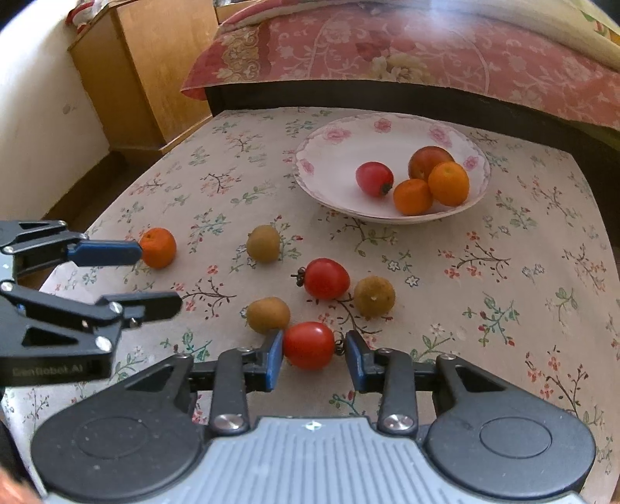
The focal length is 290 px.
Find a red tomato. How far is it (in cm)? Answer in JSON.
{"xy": [309, 345], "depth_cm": 13.4}
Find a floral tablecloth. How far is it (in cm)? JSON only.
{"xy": [504, 271], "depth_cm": 18.4}
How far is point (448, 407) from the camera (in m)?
0.067
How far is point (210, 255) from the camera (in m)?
0.239
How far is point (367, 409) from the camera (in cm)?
14.9
